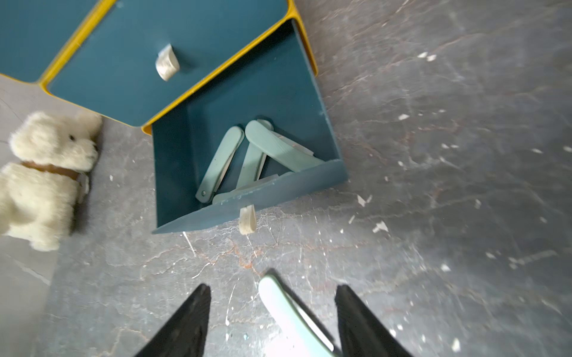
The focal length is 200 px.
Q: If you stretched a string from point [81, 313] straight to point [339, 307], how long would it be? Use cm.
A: About 47 centimetres.
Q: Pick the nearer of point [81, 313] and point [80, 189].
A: Point [81, 313].
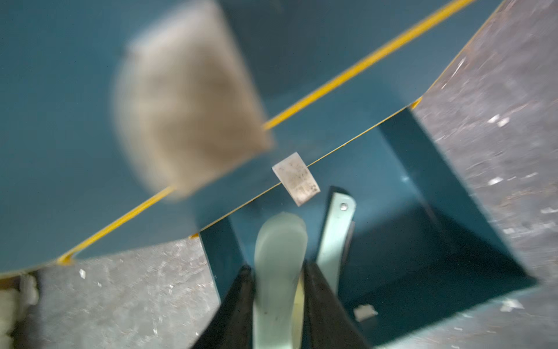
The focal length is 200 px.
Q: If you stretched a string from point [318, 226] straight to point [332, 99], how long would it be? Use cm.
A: About 15 centimetres.
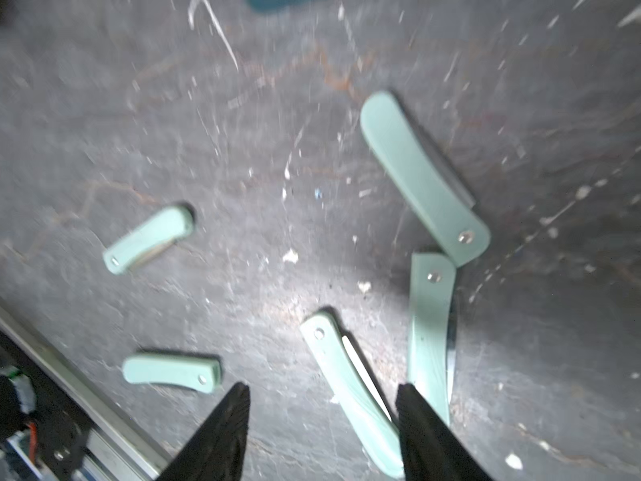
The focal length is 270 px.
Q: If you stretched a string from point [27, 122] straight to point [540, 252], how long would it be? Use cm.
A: About 45 centimetres.
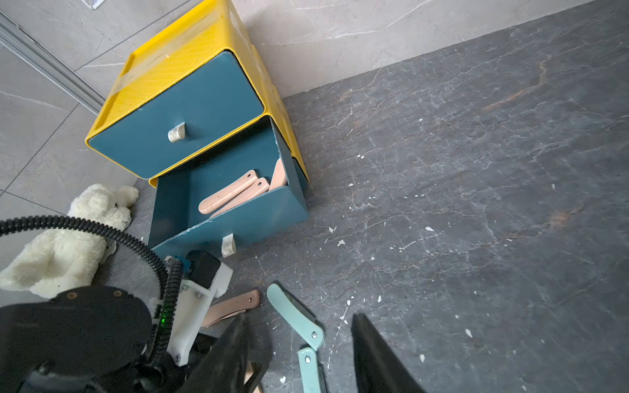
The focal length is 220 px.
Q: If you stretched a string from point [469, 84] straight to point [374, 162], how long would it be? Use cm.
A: About 19 centimetres.
